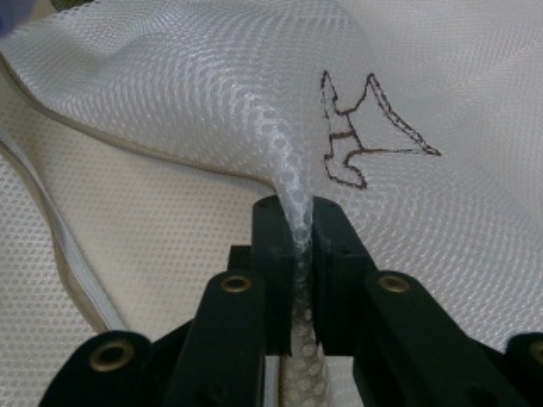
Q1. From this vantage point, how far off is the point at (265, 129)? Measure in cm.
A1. 12.4

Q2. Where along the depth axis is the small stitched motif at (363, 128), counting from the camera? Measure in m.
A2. 0.229

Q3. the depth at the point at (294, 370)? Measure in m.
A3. 0.095

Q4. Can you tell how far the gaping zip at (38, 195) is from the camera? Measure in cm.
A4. 20.0

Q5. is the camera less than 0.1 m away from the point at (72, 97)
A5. no

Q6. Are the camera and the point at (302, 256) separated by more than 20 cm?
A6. no

